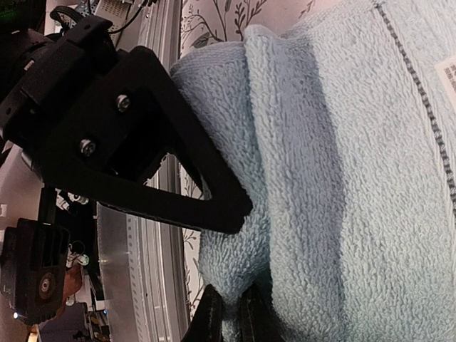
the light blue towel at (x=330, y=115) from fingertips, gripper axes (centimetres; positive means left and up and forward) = [-3.3, 7.1, 1.5]
